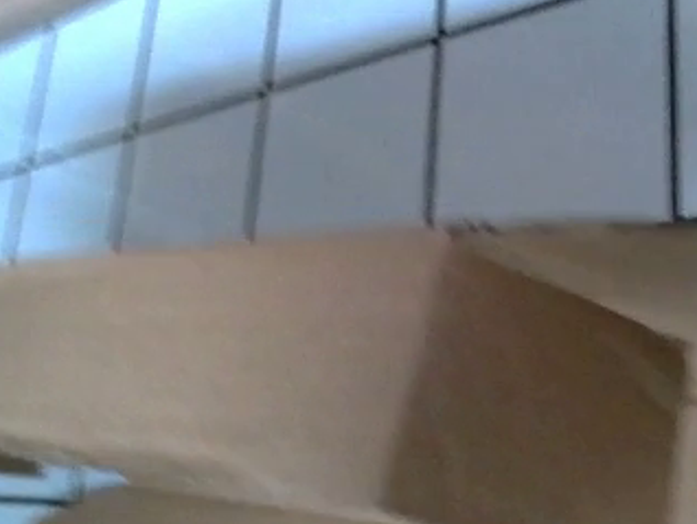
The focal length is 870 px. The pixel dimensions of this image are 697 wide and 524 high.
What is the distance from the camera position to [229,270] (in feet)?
0.539

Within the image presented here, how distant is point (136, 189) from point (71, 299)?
28.9cm

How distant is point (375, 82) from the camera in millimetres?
389

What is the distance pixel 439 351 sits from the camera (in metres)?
0.132

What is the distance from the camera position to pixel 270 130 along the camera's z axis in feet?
1.387

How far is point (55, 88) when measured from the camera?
55.8 centimetres

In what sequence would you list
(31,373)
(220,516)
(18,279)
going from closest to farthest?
(31,373), (18,279), (220,516)

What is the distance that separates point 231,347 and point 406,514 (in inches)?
1.90

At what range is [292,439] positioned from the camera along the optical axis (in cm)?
13.8

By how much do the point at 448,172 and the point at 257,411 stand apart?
0.723 feet

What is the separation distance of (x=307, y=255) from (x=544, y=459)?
0.175ft

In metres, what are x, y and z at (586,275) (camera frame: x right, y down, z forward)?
(0.038, 0.002, 0.137)

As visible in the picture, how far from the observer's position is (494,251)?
0.136 m

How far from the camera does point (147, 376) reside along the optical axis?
0.546 ft

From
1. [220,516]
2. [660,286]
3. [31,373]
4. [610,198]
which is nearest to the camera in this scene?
[660,286]

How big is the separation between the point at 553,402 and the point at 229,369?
5.6 centimetres

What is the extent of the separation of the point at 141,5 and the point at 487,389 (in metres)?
0.450

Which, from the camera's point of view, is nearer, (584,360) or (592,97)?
(584,360)

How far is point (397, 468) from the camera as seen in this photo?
0.125 meters

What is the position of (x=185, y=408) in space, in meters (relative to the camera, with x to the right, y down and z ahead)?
(-0.029, 0.026, 0.156)

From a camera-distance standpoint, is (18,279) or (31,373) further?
(18,279)

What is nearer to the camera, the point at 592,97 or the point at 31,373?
the point at 31,373

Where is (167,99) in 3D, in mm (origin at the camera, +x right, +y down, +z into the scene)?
(-96, -86, 481)
